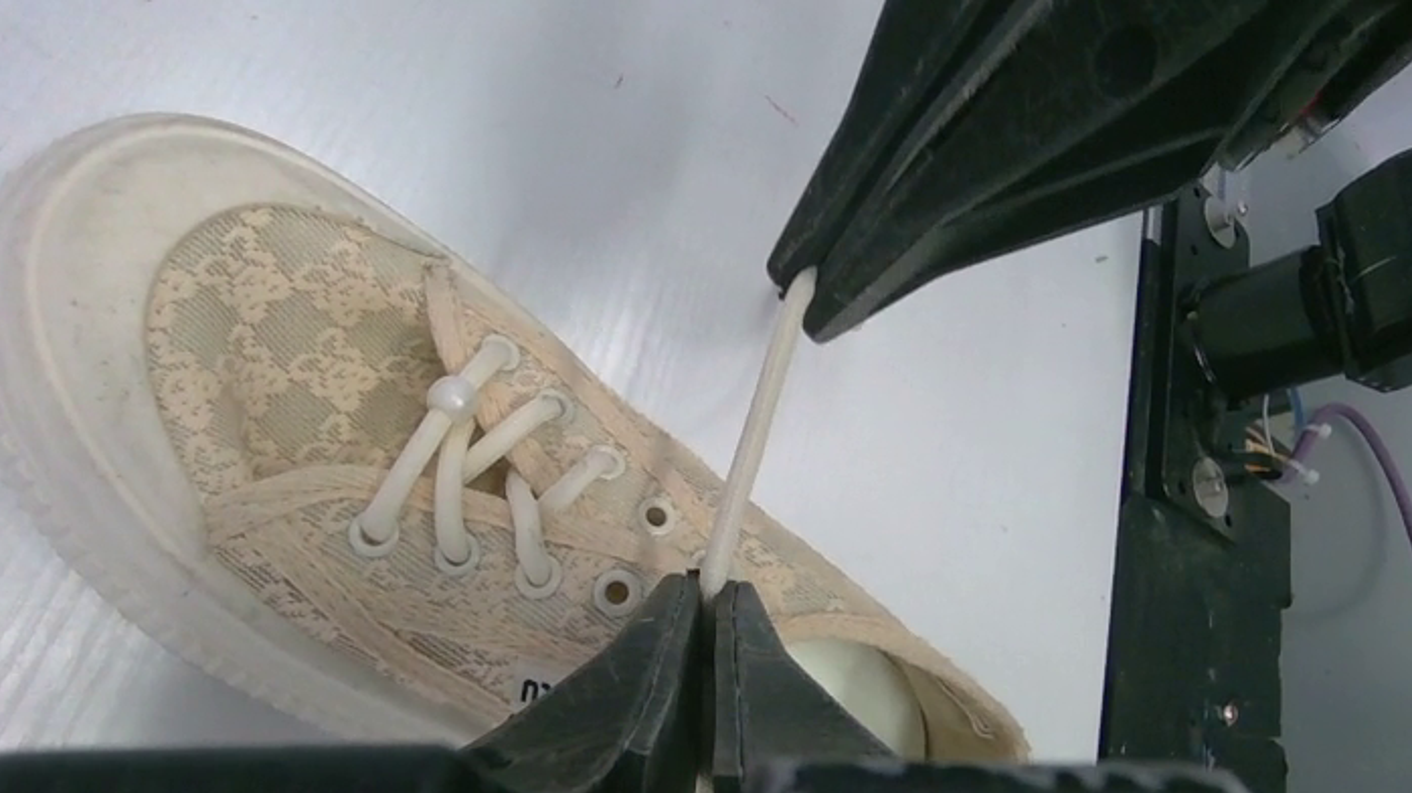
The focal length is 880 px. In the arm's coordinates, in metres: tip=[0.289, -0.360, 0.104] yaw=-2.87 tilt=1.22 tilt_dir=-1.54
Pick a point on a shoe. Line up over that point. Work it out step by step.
Shoe: at (348, 484)
Spot straight below the gripper: (529, 638)
Error right in the picture ≈ -0.054 m
Error up in the picture ≈ 0.021 m
Picture right, in the arm's axes = (cos(yaw), sin(yaw)) = (cos(-2.87), sin(-2.87)) = (-0.963, -0.268)
Picture up, in the arm's axes = (-sin(yaw), cos(yaw)) = (0.268, -0.963)
Move = error right * picture right + error up * picture up = -0.054 * (-0.963, -0.268) + 0.021 * (0.268, -0.963) = (0.058, -0.006) m
Goal = tip + move = (0.289, -0.360) + (0.058, -0.006) = (0.347, -0.366) m
Length of the move = sqrt(0.058^2 + (-0.006)^2) = 0.058 m
Lined up before moving (within 0.02 m)? 0.058 >= 0.02, so no
